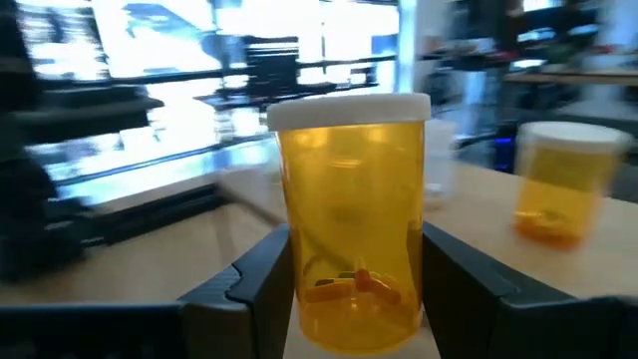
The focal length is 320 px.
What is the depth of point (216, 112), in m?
2.755
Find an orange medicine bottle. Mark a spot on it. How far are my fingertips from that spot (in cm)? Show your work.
Where the fingertips would meet: pixel (356, 234), depth ≈ 10.9 cm
Orange medicine bottle: pixel (351, 224), depth ≈ 8.3 cm
Ahead = object depth − fingertip depth = 8.3 − 10.9 = -2.6 cm
Right of the fingertips ≈ -0.4 cm
Down from the fingertips ≈ -0.7 cm
Distance = √(ahead² + right² + down²) = √((-2.6)² + (-0.4)² + (-0.7)²) = 2.7 cm
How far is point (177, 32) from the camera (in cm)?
239.5
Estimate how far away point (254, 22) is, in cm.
258.0
